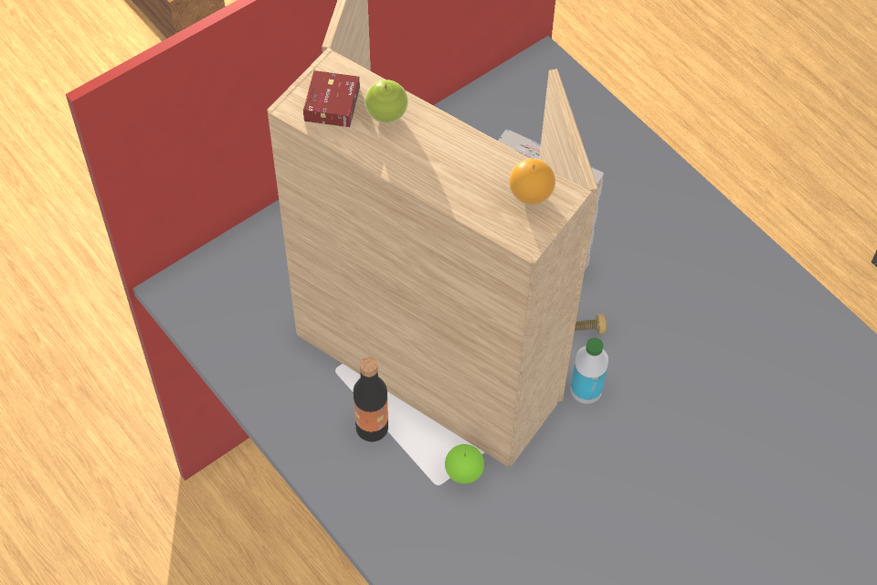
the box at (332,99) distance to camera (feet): 7.5
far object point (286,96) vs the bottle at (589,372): bottle at (589,372)
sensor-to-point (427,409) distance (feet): 9.1
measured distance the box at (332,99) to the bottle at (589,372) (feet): 2.4
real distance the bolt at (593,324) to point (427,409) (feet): 1.2
